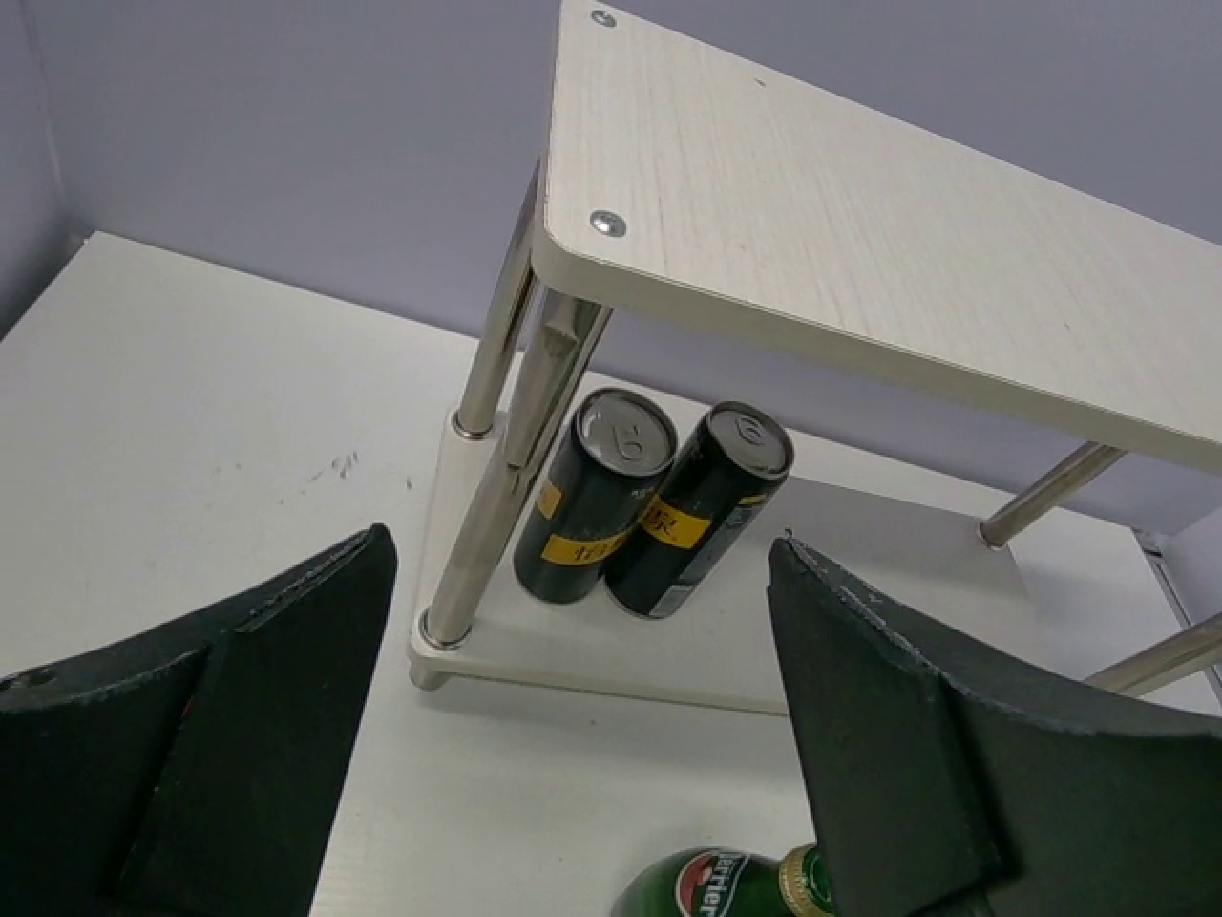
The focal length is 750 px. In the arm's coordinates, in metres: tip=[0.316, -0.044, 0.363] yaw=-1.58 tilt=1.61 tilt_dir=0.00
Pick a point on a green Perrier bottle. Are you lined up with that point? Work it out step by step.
Green Perrier bottle: pixel (736, 889)
Where the gripper would land if lowered vertically: (369, 906)
Offset right in the image ~ 0.149 m
Offset up in the image ~ -0.005 m, ignoring height (the point only appears above the landing spot because of the viewpoint)
Image right, in the arm's axes = (cos(yaw), sin(yaw)) = (cos(-1.58), sin(-1.58)) = (-0.009, -1.000)
Image up, in the arm's axes = (-sin(yaw), cos(yaw)) = (1.000, -0.009)
Move = offset right * image right + offset up * image up = 0.149 * (-0.009, -1.000) + (-0.005) * (1.000, -0.009) = (-0.006, -0.149) m
Goal = tip + move = (0.316, -0.044) + (-0.006, -0.149) = (0.310, -0.193) m
Distance to move = sqrt((-0.006)**2 + (-0.149)**2) = 0.149 m
Lined up (within 0.02 m)? 0.149 >= 0.02, so no
